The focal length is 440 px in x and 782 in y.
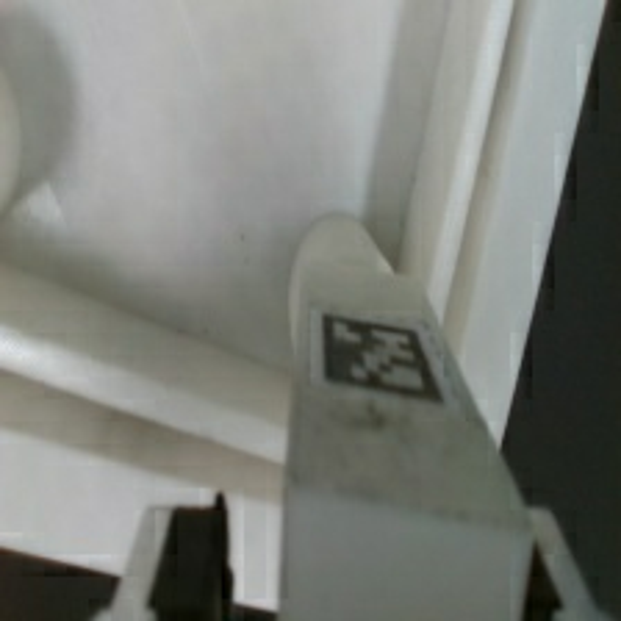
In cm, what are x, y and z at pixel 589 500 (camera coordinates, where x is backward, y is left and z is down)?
(-18.6, -11.6, 4.6)

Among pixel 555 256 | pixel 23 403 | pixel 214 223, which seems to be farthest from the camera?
pixel 555 256

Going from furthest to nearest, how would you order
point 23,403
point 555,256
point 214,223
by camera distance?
point 555,256 → point 214,223 → point 23,403

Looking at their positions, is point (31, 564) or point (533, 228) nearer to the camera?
point (533, 228)

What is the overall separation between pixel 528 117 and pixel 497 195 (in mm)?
14

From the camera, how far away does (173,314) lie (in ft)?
0.470

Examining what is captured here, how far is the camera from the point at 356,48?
5.48 inches

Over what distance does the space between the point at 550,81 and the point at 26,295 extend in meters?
0.150

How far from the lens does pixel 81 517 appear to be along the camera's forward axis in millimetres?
123

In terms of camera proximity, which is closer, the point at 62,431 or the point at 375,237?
the point at 62,431

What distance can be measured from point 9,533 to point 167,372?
0.049 meters

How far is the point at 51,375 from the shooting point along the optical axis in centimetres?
11.4

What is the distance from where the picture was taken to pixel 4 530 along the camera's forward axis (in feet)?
0.395

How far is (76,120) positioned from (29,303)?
0.033m

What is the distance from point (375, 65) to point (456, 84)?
0.083ft

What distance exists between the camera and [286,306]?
0.490 feet

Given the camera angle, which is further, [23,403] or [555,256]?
[555,256]

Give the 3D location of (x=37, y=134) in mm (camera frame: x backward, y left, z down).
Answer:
(-129, 81, -28)

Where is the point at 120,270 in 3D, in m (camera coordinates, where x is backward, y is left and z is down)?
(-0.139, 0.061, -0.006)

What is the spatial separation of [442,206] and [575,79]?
4.0 cm

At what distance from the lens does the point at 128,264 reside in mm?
139

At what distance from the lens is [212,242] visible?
0.466ft

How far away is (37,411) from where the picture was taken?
120mm
